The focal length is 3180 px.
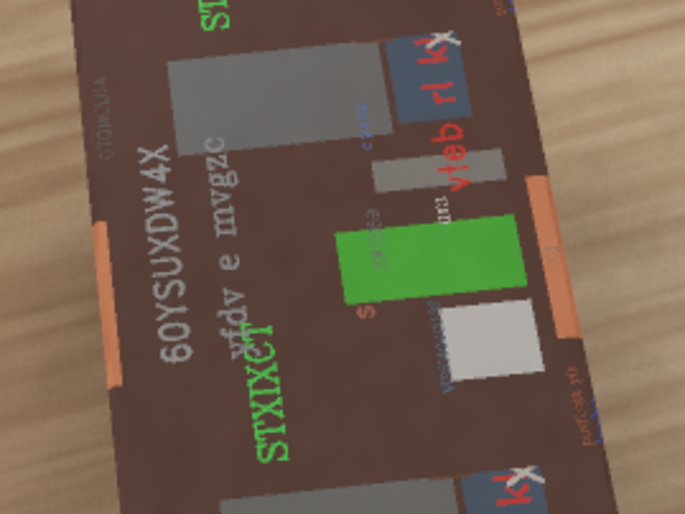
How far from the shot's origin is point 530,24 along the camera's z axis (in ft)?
1.802

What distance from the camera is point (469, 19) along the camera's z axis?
45.2cm

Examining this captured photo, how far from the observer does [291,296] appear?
424 millimetres

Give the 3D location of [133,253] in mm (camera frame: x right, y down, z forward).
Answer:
(-28, -1, 428)

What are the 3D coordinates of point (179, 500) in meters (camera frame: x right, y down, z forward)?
(-0.021, 0.031, 0.406)

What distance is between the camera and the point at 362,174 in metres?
0.436

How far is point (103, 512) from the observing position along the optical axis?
49.2 centimetres

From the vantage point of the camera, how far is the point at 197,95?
1.457ft

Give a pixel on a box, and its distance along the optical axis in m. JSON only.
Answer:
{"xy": [347, 395], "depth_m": 0.415}

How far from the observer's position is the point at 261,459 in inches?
16.11

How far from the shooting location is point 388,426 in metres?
0.412
